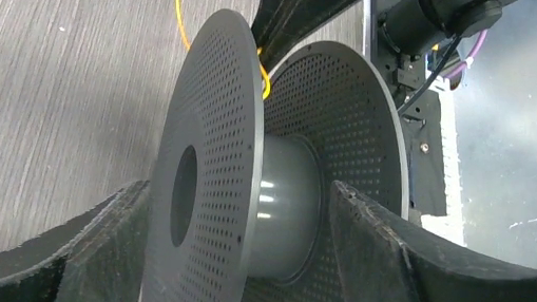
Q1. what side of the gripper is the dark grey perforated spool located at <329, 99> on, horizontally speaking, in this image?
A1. right

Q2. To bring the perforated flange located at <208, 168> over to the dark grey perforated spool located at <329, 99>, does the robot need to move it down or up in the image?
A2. up

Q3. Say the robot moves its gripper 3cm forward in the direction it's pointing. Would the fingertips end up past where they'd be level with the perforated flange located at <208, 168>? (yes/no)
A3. yes

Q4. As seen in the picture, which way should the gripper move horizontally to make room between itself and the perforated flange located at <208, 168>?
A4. right

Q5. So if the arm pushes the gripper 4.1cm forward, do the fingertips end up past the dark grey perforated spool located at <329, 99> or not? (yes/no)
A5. no

